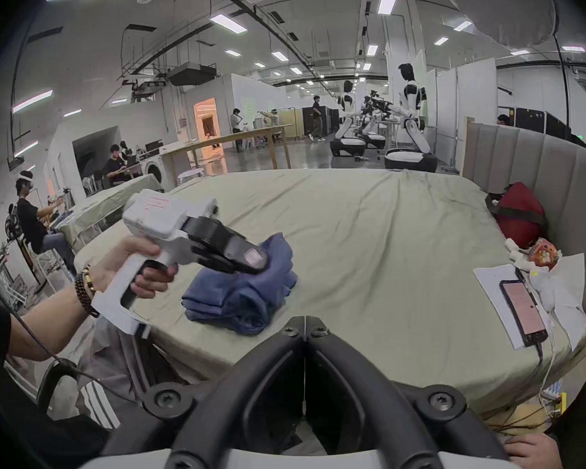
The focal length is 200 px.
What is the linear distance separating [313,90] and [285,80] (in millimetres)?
1181

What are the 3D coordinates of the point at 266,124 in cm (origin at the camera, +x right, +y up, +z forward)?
(-92.3, 368.4, 600.9)

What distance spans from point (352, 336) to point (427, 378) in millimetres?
132

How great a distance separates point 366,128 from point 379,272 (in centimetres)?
506.4

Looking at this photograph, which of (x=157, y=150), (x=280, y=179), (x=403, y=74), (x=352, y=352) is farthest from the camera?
(x=157, y=150)

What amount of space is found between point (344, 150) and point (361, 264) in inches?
144.21

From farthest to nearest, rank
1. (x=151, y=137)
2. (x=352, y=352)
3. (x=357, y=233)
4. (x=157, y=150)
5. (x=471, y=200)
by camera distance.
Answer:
(x=151, y=137) → (x=157, y=150) → (x=471, y=200) → (x=357, y=233) → (x=352, y=352)

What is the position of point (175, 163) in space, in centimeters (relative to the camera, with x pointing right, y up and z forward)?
(-172.9, 101.9, 247.4)

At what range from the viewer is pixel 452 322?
23.9 centimetres

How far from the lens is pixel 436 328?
0.792 feet

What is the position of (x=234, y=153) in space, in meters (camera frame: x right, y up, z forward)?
(-2.025, 2.755, 6.325)

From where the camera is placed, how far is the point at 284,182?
98.1cm

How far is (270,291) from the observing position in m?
0.279

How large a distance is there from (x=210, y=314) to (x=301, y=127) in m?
7.908

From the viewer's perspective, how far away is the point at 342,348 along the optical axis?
7.7 cm

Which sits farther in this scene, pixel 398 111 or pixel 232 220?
pixel 398 111

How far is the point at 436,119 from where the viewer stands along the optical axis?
279.2cm

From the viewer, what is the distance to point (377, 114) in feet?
12.703

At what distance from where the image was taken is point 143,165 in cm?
243.4

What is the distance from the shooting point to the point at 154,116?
17.886 feet

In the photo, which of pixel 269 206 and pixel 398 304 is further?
pixel 269 206

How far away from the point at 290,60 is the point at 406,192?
8.215 metres
